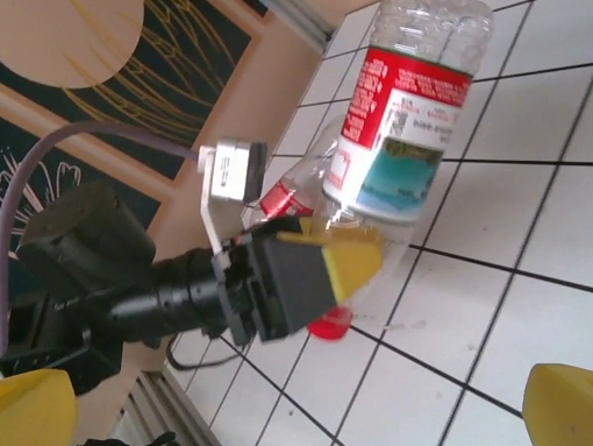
Q: What's the distance from my viewpoint to the spot at (416, 415)? Give it in inches.
A: 15.0
Q: Find the distance between the spot at (491, 77) and the camera. Give it in inches.
A: 19.3
Q: what is distance of the spot at (42, 334) to the camera
Give it in inches.
A: 12.5
Q: how about the spot at (461, 294), is it farther than 8.4 in from the camera
Write 1 for yes and 0 for no.
A: 1
